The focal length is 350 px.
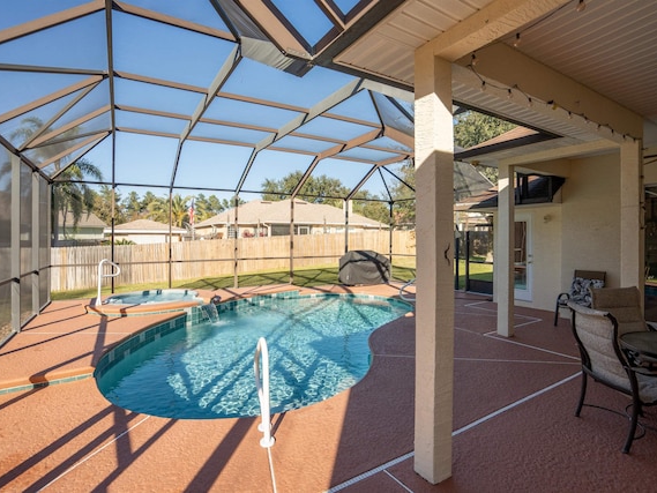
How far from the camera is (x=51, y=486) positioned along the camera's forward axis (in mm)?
2271

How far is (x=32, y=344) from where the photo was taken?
5.12 meters

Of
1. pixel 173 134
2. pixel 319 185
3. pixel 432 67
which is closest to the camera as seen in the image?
pixel 432 67

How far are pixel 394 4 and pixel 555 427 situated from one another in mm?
3487

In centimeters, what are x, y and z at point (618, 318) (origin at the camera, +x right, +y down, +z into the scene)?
(303, 75, 373)

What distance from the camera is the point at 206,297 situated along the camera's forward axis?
31.3ft

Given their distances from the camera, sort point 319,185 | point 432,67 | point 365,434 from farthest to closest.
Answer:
point 319,185, point 365,434, point 432,67

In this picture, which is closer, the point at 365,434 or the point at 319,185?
the point at 365,434

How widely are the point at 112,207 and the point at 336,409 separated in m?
8.85

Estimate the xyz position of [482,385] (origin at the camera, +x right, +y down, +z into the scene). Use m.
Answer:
(1.69, 1.53, 3.90)

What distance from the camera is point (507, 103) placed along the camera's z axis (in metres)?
3.78

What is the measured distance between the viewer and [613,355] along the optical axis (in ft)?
9.31

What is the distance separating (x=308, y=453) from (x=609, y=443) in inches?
92.7

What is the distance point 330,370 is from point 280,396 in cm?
113

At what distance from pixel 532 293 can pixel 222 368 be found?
262 inches

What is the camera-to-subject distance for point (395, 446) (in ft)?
8.94

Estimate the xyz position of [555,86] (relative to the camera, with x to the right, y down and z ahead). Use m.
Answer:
(2.26, -1.60, 3.53)

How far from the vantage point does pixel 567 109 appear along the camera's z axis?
11.9ft

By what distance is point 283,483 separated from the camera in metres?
2.29

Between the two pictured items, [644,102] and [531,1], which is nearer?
[531,1]

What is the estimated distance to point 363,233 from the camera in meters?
18.5

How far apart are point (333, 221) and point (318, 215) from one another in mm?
1147
